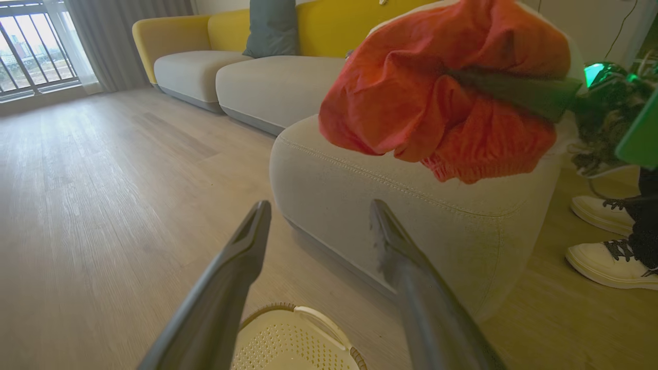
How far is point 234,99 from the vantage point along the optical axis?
1.465m

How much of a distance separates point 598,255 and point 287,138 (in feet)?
2.786

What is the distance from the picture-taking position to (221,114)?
70.52 inches

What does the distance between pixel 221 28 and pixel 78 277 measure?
2.219 meters

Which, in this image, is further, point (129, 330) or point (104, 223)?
point (104, 223)

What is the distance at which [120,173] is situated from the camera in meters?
1.154

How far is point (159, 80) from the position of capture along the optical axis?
86.81 inches

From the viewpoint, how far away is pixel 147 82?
9.251 feet

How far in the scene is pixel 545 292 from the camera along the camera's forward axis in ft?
1.991

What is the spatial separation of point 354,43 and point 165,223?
1276 millimetres

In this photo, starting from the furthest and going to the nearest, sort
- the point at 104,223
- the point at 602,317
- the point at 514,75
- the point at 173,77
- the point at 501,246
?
the point at 173,77 → the point at 104,223 → the point at 602,317 → the point at 501,246 → the point at 514,75

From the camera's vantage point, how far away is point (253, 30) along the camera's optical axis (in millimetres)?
1723

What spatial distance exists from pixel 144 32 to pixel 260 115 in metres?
1.719

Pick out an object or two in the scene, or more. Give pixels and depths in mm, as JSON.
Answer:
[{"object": "yellow sofa", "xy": [169, 36], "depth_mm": 2221}]

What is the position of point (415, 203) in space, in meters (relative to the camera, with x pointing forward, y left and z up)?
(0.394, -0.136, -0.039)

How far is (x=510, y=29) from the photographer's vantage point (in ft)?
0.449

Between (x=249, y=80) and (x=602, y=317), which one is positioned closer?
(x=602, y=317)

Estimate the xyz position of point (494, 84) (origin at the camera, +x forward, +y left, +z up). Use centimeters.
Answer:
(15.7, -10.5, 6.0)
